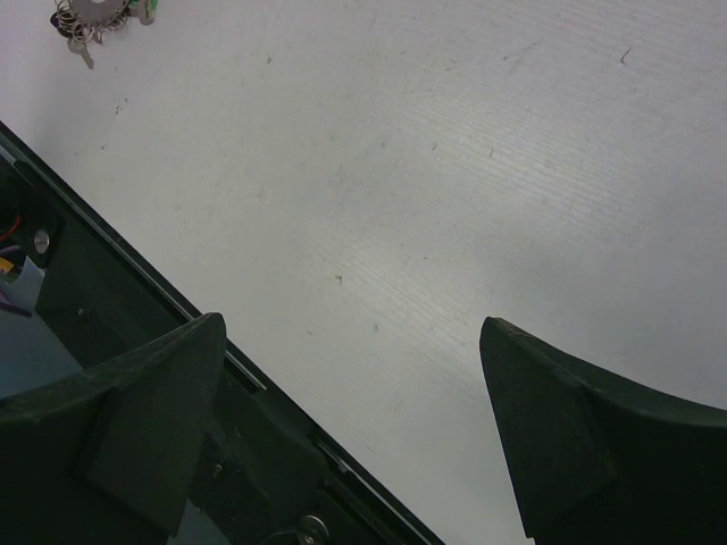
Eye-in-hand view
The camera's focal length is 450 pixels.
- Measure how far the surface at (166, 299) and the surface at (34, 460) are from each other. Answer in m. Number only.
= 0.396
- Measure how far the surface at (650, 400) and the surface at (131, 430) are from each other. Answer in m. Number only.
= 0.096
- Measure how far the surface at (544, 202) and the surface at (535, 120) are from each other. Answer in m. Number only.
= 0.050
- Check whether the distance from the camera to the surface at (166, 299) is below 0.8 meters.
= Yes.
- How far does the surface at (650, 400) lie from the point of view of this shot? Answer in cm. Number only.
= 7.7
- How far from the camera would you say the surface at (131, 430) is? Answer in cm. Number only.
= 8.7
